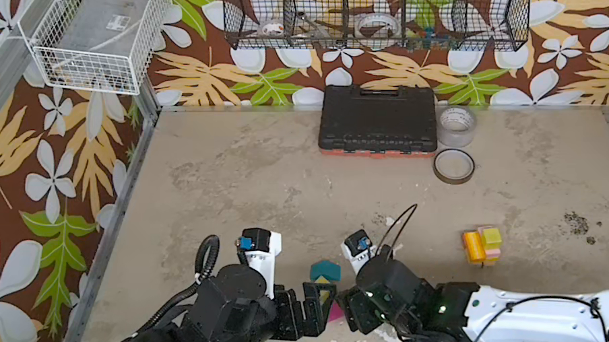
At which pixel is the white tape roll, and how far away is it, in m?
(374, 24), 1.003 m
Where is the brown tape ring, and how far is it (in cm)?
(451, 166), 110.6 cm
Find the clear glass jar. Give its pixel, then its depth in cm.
(455, 124), 118.7 cm
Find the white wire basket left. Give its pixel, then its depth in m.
(96, 25), 0.871 m
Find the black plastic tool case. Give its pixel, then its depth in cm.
(353, 120), 115.5 cm
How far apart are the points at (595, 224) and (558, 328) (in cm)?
59.1
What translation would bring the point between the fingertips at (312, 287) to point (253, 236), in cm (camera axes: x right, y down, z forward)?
-6.8, -8.8, -8.6
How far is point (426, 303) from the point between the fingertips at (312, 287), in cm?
17.9
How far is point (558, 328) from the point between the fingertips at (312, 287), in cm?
35.4
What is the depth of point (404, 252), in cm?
98.6
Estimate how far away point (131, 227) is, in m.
1.050
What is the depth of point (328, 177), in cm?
109.4
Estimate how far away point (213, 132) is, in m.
1.192
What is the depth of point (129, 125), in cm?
118.0
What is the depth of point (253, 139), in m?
1.172
